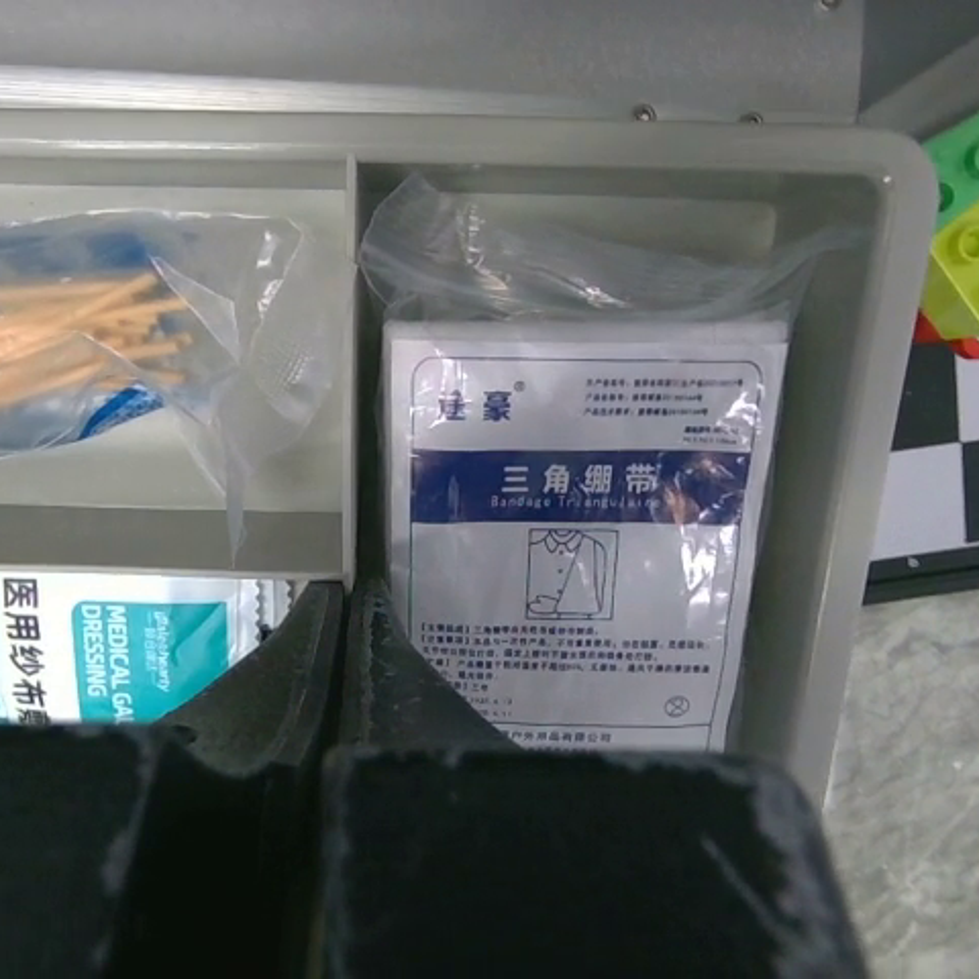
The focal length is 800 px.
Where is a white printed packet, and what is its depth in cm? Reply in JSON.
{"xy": [578, 468], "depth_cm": 14.0}
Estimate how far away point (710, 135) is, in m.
0.13
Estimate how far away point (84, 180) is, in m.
0.16
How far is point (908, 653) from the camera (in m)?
0.29
